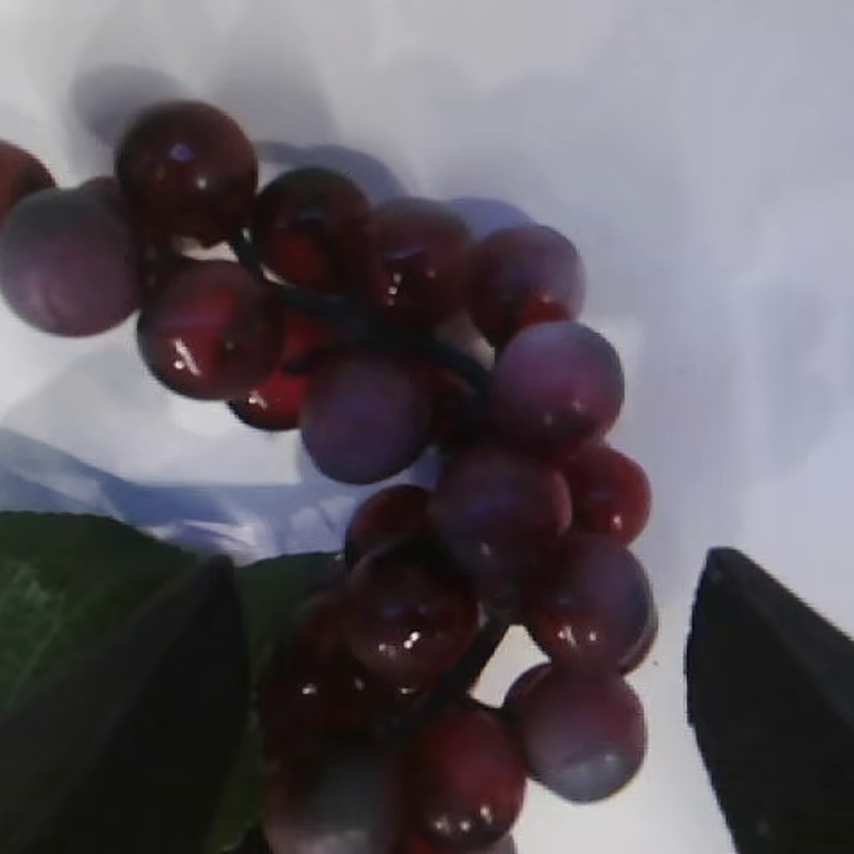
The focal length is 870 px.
The grape at (433,536) lies roughly 1 cm from the fingertips.
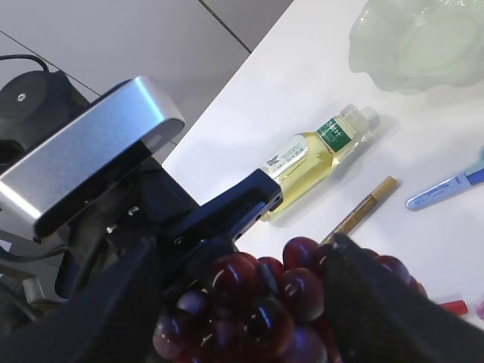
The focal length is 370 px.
The bottle at (318,155) lies roughly 39 cm from the fingertips.
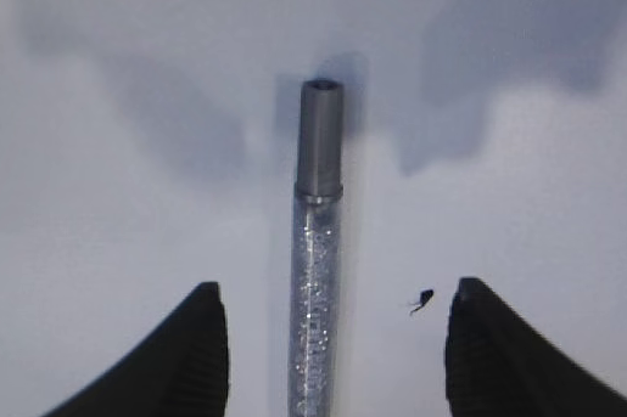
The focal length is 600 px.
The silver glitter colored glue stick lies roughly 5 cm from the fingertips.
